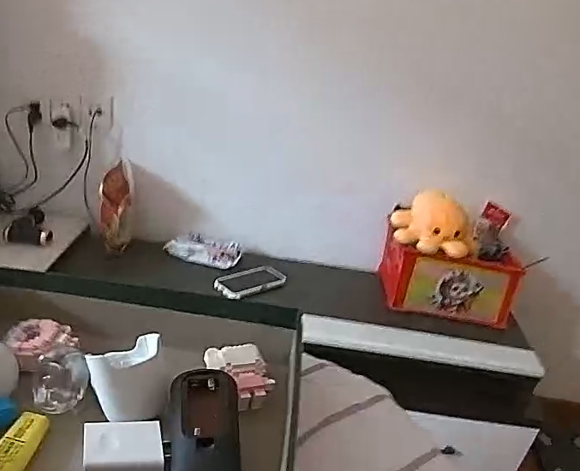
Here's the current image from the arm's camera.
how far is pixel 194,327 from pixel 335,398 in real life 0.13 meters.
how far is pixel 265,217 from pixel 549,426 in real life 1.14 meters.
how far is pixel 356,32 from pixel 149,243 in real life 0.76 meters.
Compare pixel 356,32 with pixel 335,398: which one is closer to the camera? Pixel 335,398.
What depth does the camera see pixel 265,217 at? 1.38 meters.
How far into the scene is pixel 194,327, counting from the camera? 0.42 meters.
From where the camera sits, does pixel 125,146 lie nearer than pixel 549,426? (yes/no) Yes.
